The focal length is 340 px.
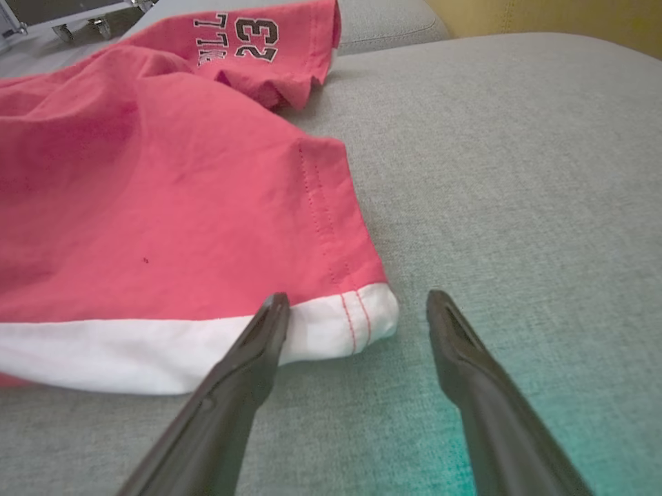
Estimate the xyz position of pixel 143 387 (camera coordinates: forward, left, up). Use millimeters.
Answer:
(109, 60, -45)

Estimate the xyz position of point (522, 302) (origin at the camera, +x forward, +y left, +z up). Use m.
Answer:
(0.119, -0.070, -0.020)

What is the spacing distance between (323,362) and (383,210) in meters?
0.08

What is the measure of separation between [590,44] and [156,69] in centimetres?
35.2

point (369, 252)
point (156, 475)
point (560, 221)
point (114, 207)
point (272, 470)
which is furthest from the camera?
point (114, 207)

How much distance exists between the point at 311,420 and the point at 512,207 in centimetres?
12.3

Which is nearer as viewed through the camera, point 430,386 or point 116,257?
point 430,386

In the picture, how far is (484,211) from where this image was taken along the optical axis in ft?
0.49

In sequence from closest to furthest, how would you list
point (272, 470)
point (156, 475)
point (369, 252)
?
point (156, 475), point (272, 470), point (369, 252)

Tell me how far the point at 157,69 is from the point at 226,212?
0.11 m

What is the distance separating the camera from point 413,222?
15.0 cm

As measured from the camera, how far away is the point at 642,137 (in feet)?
0.58

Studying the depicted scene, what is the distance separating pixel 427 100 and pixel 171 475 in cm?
23.4

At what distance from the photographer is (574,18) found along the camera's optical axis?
427mm

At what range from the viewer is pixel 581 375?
0.10 meters

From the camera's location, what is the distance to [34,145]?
0.17 meters

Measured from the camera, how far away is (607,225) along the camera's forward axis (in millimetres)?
138

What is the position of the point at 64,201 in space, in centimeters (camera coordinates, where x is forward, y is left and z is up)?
(16.8, 12.7, 2.2)

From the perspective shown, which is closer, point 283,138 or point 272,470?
point 272,470

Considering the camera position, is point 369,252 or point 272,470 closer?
point 272,470

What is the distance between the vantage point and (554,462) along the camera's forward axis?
2.14 inches

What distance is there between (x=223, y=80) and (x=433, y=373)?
0.21 metres

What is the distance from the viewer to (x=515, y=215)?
0.15 m
